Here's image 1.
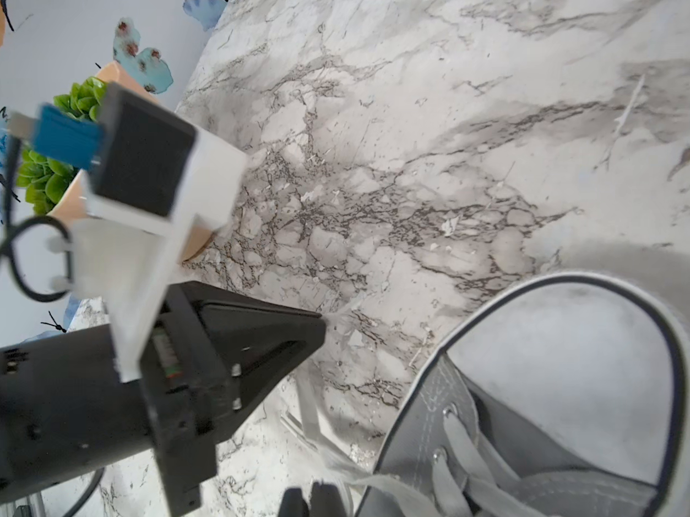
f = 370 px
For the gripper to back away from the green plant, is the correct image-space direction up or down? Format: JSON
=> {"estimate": "down"}
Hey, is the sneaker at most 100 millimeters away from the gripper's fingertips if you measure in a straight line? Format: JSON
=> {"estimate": true}
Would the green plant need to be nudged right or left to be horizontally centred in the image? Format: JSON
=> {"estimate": "right"}
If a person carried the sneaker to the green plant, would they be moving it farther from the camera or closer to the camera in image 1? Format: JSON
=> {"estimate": "farther"}
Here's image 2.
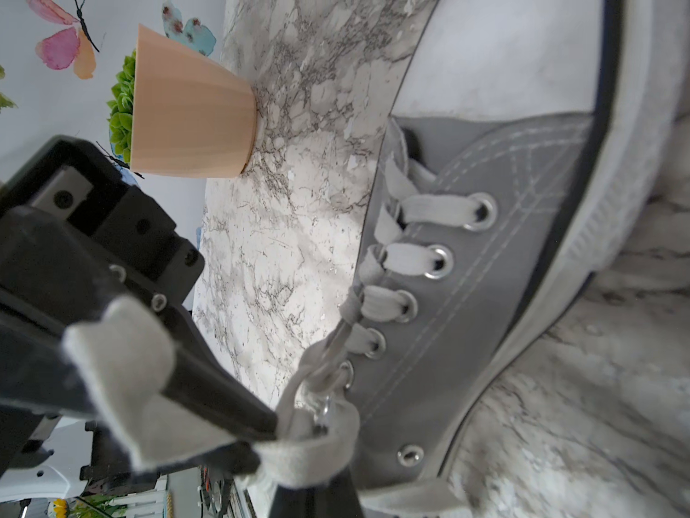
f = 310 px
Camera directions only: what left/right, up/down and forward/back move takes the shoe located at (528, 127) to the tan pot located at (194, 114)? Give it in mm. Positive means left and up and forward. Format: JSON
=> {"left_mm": 167, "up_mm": 118, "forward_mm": 237}
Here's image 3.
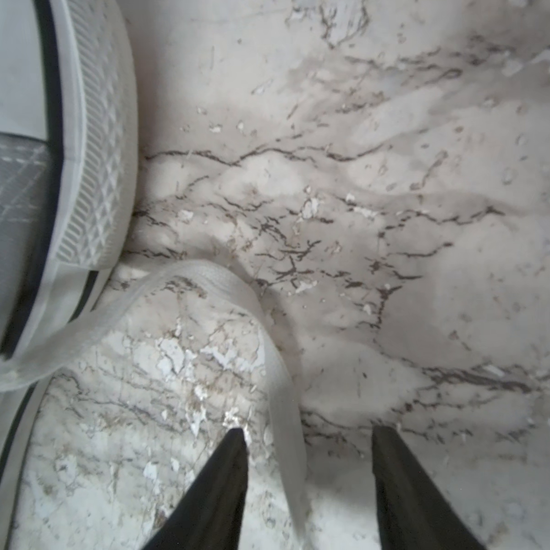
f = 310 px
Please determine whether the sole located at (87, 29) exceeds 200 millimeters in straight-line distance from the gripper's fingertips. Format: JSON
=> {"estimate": false}
